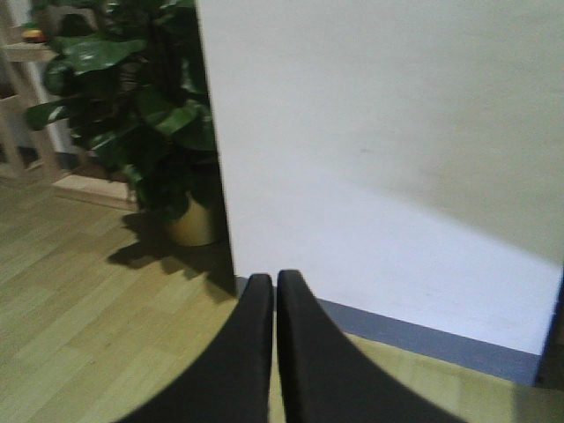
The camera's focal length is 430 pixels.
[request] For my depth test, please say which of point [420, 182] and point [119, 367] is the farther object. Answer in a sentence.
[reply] Out of point [420, 182] and point [119, 367], the one further from the camera is point [119, 367].
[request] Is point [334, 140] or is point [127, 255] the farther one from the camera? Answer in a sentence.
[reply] Of the two, point [334, 140] and point [127, 255], the farther is point [127, 255].
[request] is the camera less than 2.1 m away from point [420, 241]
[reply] yes
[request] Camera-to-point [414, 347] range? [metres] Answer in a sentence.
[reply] Point [414, 347] lies at roughly 1.559 m from the camera.
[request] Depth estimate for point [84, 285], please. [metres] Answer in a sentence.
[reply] In camera coordinates, point [84, 285] has a depth of 1.533 m.
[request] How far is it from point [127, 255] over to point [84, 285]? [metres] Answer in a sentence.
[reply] From point [127, 255] to point [84, 285] it is 0.200 m.
